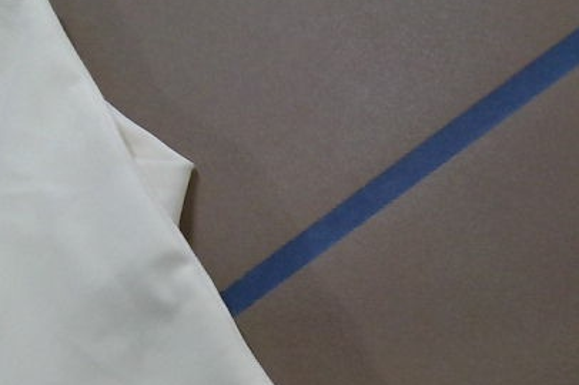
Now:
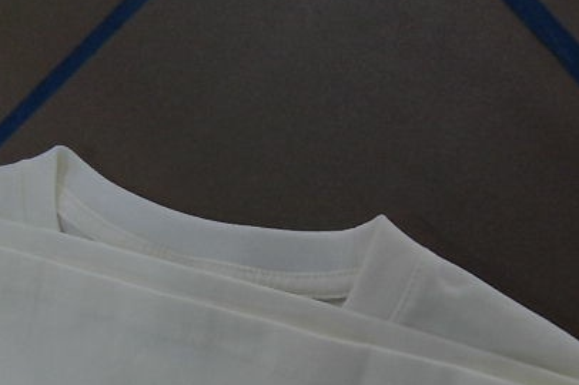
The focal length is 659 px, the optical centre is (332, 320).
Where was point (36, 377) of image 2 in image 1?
out of view
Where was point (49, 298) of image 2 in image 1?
out of view
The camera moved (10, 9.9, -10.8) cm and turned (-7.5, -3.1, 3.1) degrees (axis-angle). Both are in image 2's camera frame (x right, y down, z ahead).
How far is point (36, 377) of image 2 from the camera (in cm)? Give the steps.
In image 1: out of view, so can't triangulate
Depth by eye ≈ 29.4 cm
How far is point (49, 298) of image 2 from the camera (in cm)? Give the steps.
In image 1: out of view, so can't triangulate
Depth by eye ≈ 29.0 cm
